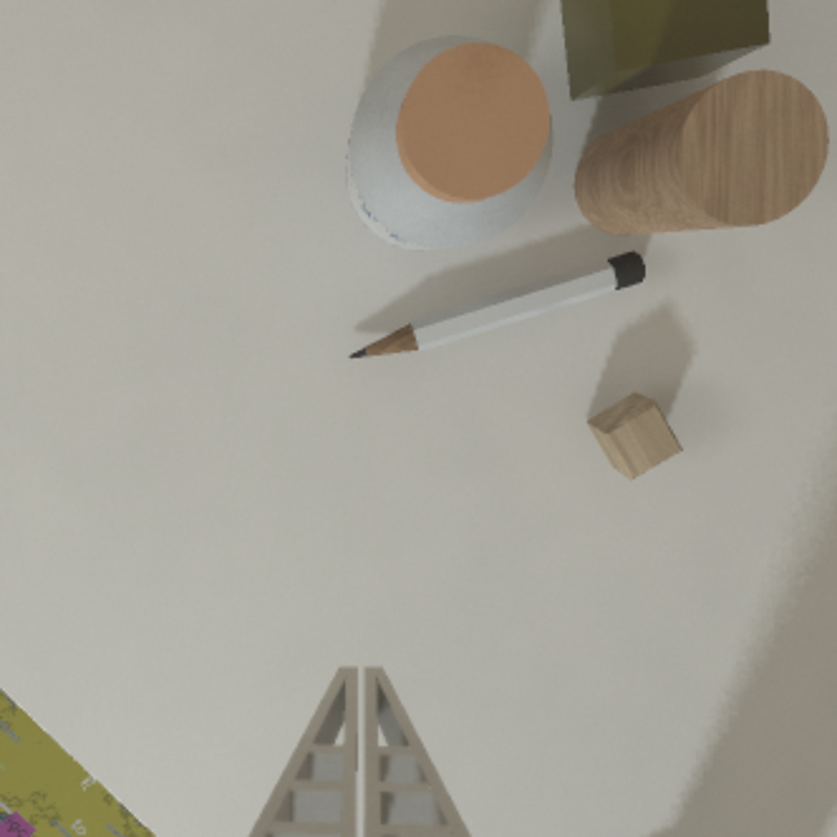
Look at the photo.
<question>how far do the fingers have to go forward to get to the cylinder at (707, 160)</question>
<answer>0.08 m or so.</answer>
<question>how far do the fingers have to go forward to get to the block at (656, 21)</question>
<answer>0.12 m or so.</answer>
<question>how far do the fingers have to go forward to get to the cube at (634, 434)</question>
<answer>0.14 m or so.</answer>
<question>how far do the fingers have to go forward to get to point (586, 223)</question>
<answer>0.16 m or so.</answer>
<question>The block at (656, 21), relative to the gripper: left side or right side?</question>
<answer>My answer: right.</answer>
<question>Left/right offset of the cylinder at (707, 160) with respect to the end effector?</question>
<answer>My estimate is 0.08 m to the right.</answer>
